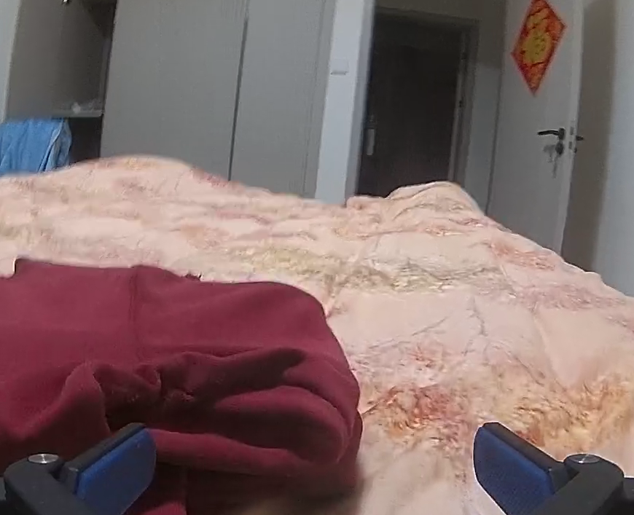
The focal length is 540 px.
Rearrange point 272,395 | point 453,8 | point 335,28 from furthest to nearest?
point 453,8
point 335,28
point 272,395

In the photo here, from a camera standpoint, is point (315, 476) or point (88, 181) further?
point (88, 181)

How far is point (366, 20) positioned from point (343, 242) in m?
2.478

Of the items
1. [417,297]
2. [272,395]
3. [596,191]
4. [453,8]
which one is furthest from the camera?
[453,8]

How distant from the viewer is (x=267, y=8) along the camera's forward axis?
2.895m

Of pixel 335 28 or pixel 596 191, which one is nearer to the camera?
pixel 596 191

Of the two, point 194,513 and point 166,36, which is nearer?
point 194,513

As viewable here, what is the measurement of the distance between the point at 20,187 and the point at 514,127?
2.348 meters

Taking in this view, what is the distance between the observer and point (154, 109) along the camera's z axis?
301.2 cm

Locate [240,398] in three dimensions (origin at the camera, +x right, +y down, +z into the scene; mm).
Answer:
(-26, 48, 181)

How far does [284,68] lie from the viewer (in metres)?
2.946

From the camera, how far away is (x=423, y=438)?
0.268 m

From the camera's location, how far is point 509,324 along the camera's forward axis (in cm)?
44.9

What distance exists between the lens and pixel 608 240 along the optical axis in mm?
2351

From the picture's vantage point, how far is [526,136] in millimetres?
2547

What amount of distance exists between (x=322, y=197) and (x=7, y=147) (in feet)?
5.799

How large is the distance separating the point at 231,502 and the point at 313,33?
3.032 m

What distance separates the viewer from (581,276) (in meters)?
0.667

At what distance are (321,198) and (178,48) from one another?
4.001 ft

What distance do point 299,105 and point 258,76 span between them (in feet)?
0.936

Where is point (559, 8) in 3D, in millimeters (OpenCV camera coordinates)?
(1126, -1185, 2191)

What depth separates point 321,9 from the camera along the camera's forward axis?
113.57 inches

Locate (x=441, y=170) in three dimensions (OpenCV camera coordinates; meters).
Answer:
(1.052, -0.750, 4.533)
